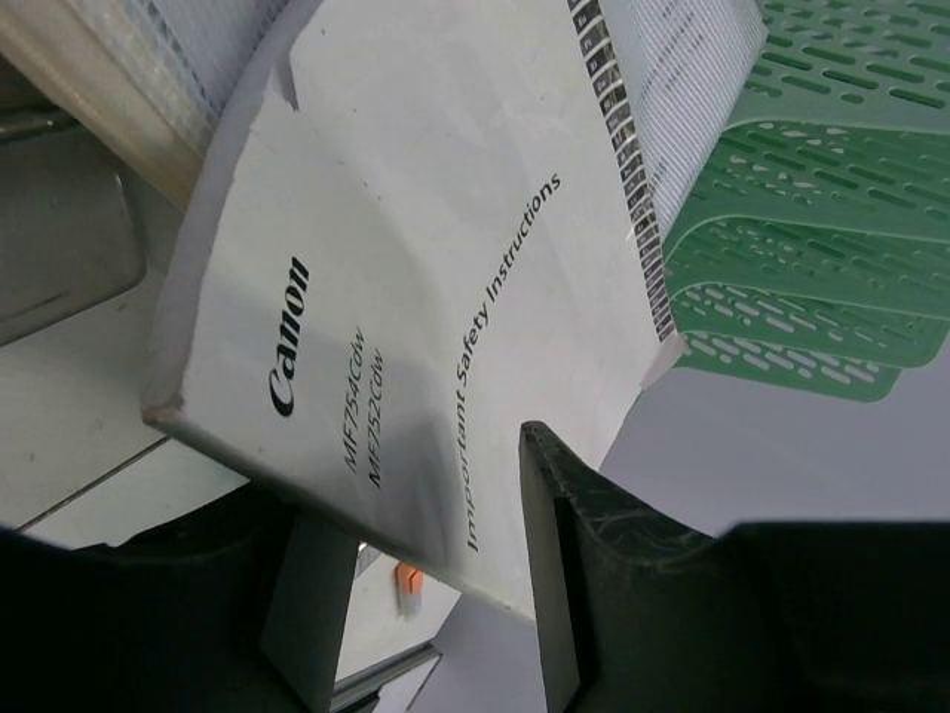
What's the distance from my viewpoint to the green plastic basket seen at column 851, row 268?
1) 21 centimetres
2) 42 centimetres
2
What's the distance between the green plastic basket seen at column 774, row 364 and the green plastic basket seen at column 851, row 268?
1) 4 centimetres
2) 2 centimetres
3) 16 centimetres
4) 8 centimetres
3
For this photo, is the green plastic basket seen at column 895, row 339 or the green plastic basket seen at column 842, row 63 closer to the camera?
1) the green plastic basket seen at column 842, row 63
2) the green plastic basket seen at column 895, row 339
1
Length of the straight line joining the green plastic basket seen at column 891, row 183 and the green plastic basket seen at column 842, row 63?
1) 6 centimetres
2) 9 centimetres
2
